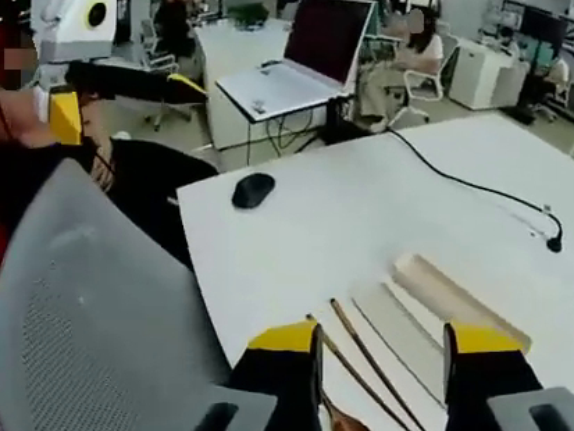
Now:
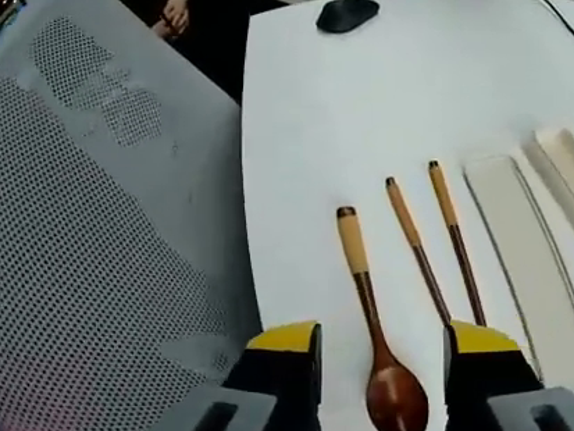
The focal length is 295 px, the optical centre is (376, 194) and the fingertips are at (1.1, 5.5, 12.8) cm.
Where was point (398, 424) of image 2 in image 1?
out of view
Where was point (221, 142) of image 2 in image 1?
[186, 299]
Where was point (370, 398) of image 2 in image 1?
out of view
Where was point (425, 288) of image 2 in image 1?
[349, 374]
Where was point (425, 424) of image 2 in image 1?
out of view
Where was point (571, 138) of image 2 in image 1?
[421, 258]
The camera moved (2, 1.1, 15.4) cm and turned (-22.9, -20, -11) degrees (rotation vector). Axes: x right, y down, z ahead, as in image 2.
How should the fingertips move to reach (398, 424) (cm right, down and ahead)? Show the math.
Same point in image 1: out of view, so can't triangulate
Depth by eye ≈ 14.1 cm
Right of the camera ≈ 1.4 cm
Down from the camera ≈ 14.3 cm
Offset = (right, down, depth) − fingertips = (1.4, 14.3, 14.1) − (1.1, 5.5, 12.8) = (0.3, 8.8, 1.3) cm
Would the fingertips close on that exact spot? no
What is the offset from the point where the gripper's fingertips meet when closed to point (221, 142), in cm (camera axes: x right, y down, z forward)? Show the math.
Same point in image 1: (186, 299)
Lens distortion: too large to triangulate
Depth by eye ≈ 26.9 cm
Right of the camera ≈ -15.8 cm
Down from the camera ≈ -5.3 cm
Offset = (right, down, depth) − fingertips = (-15.8, -5.3, 26.9) − (1.1, 5.5, 12.8) = (-16.9, -10.8, 14.1) cm
Would the fingertips close on that exact spot? no
